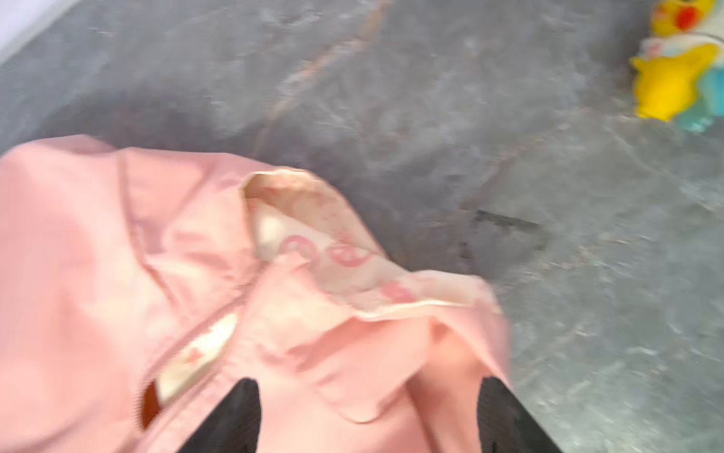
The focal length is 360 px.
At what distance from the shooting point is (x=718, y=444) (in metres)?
0.177

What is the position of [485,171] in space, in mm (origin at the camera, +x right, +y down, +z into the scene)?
(71, -30, 201)

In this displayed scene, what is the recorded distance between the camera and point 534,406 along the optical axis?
203mm

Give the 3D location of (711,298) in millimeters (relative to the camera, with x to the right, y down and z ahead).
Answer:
(170, 32, 173)

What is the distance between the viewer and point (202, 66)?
0.843 feet

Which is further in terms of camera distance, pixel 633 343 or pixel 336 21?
pixel 336 21

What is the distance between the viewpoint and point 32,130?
319 mm

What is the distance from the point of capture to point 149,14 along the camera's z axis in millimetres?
270

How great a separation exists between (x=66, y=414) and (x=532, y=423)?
323 millimetres

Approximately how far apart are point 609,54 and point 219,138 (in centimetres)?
24.7

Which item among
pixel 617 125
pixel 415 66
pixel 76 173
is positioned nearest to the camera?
pixel 617 125

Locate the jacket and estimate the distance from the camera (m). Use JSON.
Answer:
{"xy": [75, 301], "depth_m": 0.260}

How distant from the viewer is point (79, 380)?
265 millimetres

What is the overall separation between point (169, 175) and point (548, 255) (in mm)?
226

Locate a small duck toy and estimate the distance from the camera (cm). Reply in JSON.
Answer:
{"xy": [711, 38], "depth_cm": 13.1}

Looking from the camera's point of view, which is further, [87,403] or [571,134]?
[87,403]

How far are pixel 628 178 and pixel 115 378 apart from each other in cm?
34.8

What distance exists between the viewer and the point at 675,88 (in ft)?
0.473

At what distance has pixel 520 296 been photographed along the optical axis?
7.89 inches
